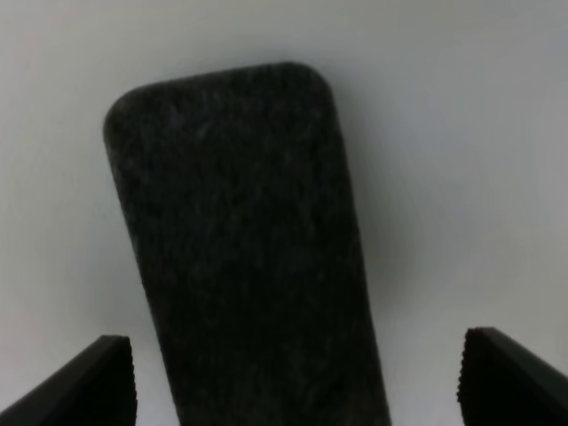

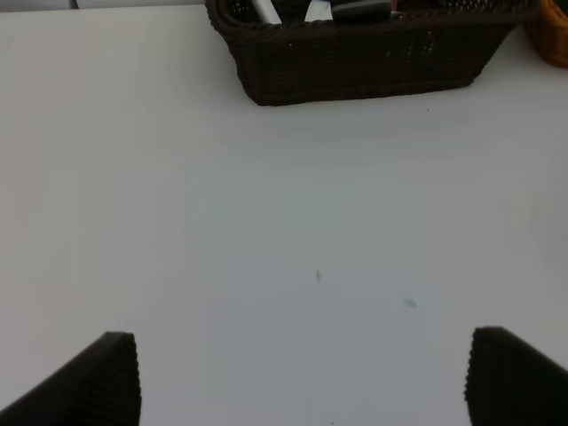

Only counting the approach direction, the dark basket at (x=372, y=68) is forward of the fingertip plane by 37.8 cm.
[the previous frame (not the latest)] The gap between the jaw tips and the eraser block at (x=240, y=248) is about 3.0 cm.
